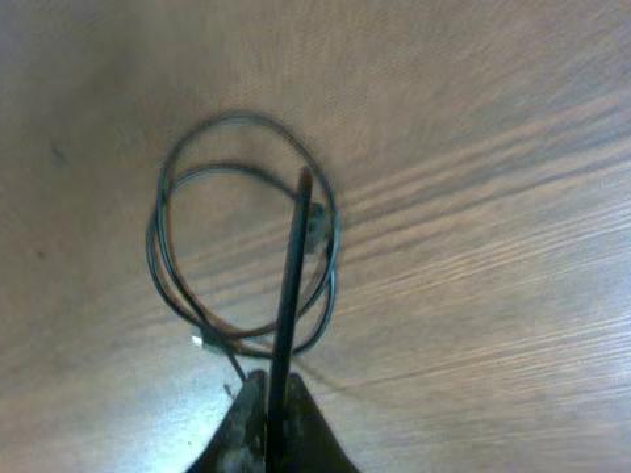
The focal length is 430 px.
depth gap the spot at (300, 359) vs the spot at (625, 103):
2.9 in
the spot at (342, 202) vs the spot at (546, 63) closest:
The spot at (546, 63)
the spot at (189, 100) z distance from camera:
9.3 in
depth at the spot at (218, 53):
8.8 in
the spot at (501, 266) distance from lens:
8.2 in
